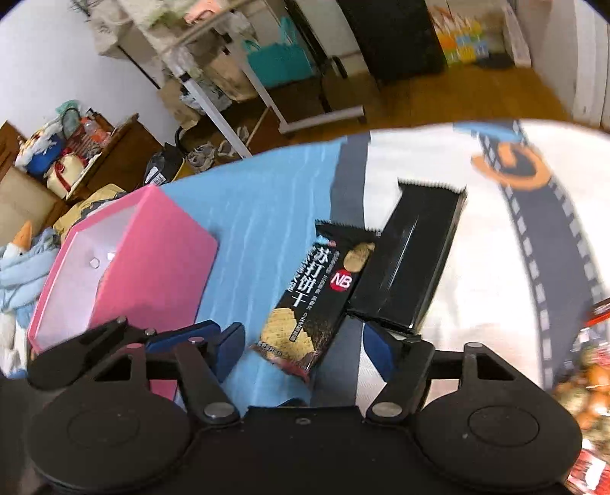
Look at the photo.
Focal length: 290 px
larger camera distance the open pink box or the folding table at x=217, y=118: the folding table
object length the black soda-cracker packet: 4.8 inches
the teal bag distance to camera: 38.1 inches
